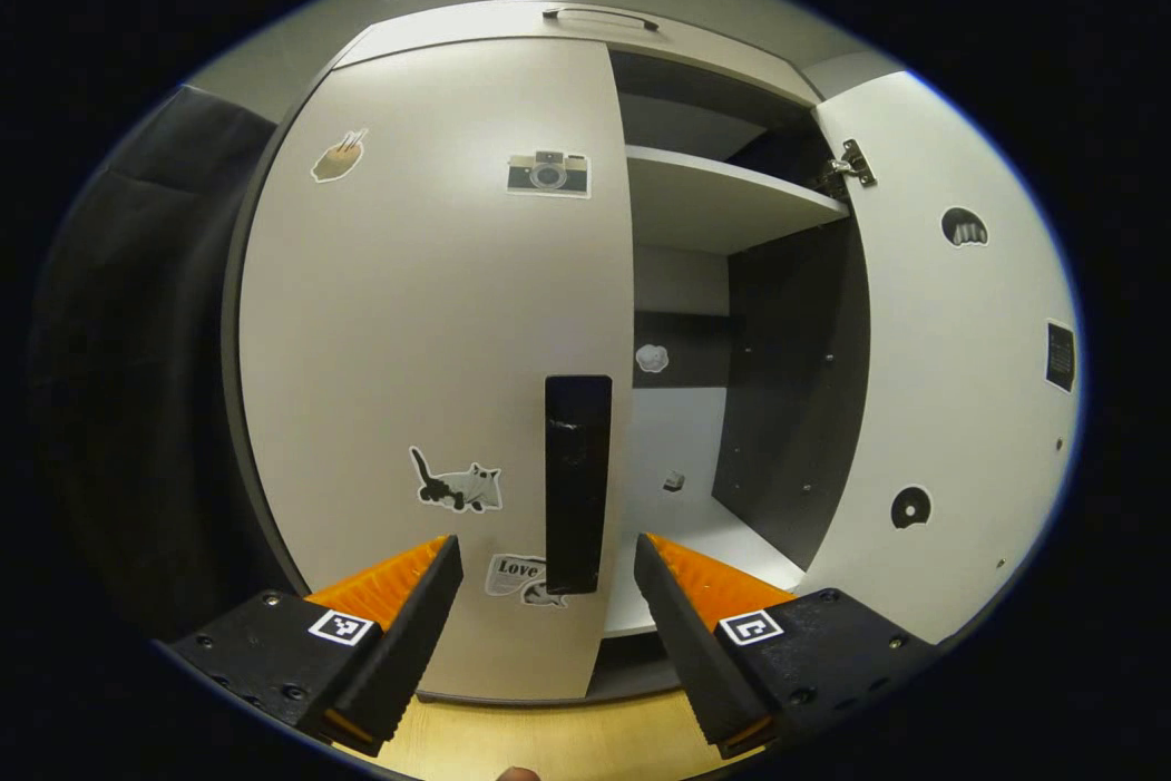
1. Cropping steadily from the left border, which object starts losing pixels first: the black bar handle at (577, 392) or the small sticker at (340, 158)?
the small sticker
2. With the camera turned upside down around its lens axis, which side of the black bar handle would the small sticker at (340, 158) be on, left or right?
right
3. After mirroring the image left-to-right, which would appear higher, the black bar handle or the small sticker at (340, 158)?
the small sticker
